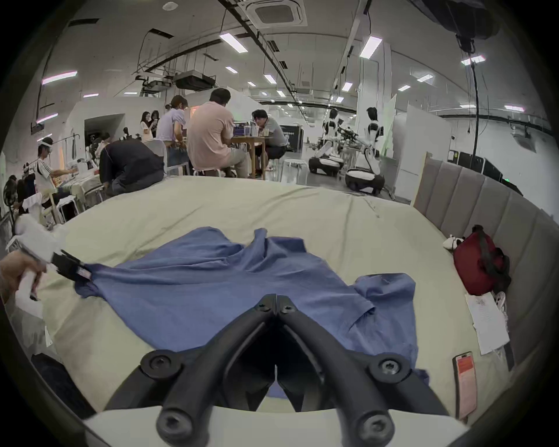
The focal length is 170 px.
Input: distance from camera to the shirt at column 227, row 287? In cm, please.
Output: The shirt at column 227, row 287 sits about 29.0 cm away.
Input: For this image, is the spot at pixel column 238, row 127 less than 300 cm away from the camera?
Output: yes
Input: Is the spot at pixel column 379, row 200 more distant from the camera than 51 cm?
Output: yes
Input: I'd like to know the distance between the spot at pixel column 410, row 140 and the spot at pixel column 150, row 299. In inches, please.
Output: Around 134.1 in, point to point.
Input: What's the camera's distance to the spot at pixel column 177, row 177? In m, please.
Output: The camera is 1.054 m from the spot at pixel column 177, row 177.
